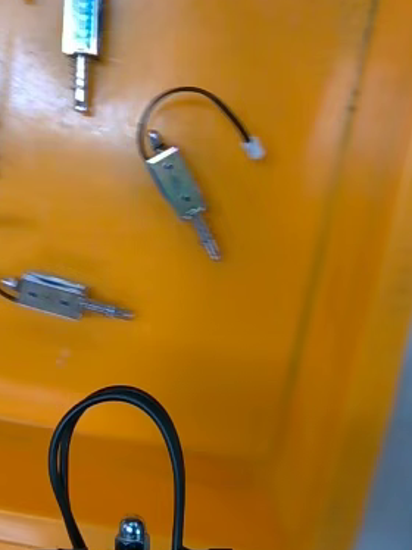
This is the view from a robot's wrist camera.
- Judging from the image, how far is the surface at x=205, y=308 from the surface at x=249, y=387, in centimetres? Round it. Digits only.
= 4
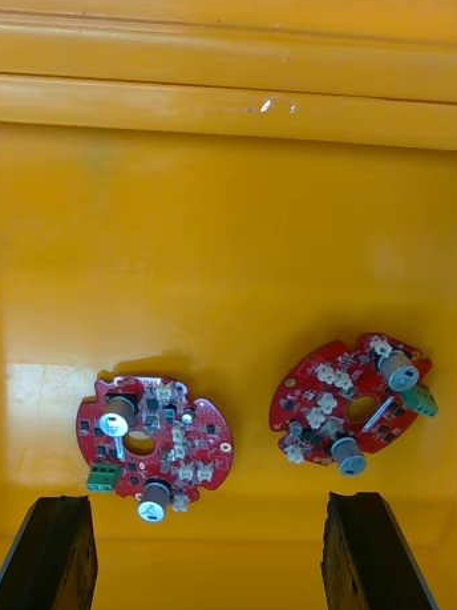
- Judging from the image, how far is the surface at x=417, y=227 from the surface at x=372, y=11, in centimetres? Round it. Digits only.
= 10
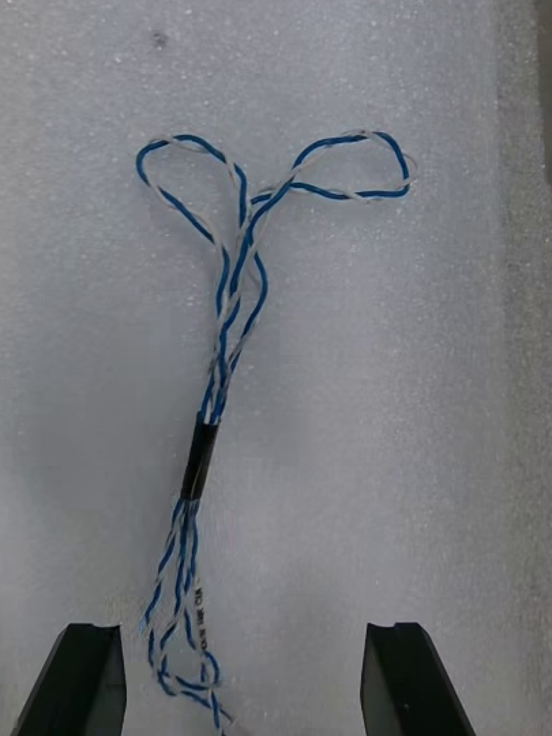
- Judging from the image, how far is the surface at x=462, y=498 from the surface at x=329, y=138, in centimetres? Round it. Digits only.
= 9
